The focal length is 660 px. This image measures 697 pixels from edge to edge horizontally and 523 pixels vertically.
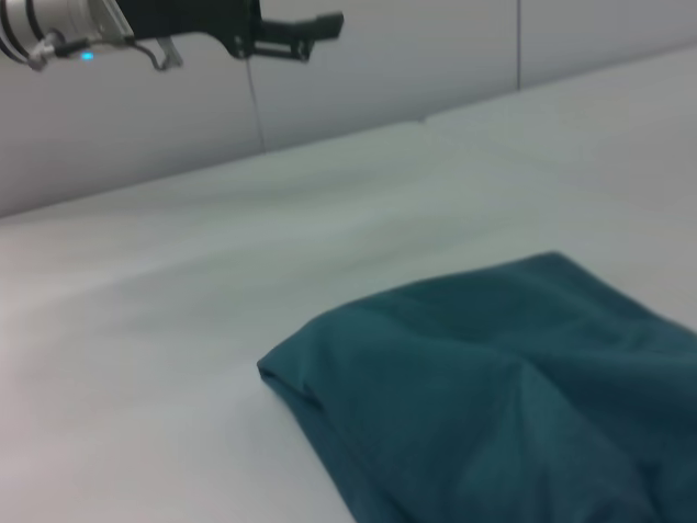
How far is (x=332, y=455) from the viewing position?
34.3cm

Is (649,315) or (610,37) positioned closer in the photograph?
(649,315)

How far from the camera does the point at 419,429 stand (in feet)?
1.029

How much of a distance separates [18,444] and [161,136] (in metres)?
0.564

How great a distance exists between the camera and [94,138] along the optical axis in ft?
2.825

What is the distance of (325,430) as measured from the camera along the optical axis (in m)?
0.354

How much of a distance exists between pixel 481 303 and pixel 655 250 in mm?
171

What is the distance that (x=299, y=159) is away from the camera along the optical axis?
85.1 centimetres

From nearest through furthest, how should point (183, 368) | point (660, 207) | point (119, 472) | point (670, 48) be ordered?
point (119, 472)
point (183, 368)
point (660, 207)
point (670, 48)

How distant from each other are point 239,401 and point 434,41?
2.399ft

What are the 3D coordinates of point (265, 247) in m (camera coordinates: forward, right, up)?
(0.614, -0.077, 0.013)

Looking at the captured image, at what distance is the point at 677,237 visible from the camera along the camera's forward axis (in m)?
0.525

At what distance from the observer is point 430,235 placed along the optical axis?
1.937ft

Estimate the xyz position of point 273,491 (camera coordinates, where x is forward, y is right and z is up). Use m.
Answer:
(0.339, -0.038, -0.117)

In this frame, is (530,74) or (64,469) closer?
(64,469)

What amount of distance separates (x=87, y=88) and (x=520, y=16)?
24.96 inches

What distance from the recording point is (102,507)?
34.7cm

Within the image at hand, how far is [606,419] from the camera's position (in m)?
0.310

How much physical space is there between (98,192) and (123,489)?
0.603 metres

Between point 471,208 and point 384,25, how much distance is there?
1.413 feet

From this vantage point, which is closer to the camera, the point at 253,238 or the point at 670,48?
the point at 253,238

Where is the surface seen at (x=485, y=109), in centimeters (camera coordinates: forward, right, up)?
(94.7, 19.5, 21.7)

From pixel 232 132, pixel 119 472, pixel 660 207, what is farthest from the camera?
pixel 232 132
